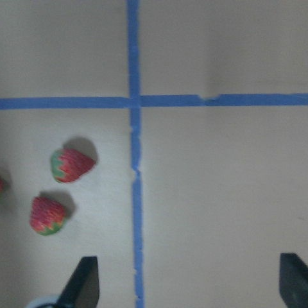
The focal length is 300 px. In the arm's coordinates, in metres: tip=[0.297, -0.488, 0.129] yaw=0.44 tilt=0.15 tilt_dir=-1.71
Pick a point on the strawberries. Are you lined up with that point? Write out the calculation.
Strawberries: pixel (71, 163)
Where the gripper would land: (189, 189)
Offset right in the image ≈ -0.098 m
Offset up in the image ≈ 0.032 m
Image right, in the arm's axes = (cos(yaw), sin(yaw)) = (cos(0.44), sin(0.44)) = (0.905, 0.426)
Image up, in the arm's axes = (-sin(yaw), cos(yaw)) = (-0.426, 0.905)
Move = offset right × image right + offset up × image up = -0.098 × (0.905, 0.426) + 0.032 × (-0.426, 0.905) = (-0.102, -0.013) m
Target = tip + move = (0.297, -0.488) + (-0.102, -0.013) = (0.195, -0.501) m
Length of the move = √((-0.102)² + (-0.013)²) = 0.103 m
Lined up (within 0.02 m)? 0.103 ≥ 0.02, so no
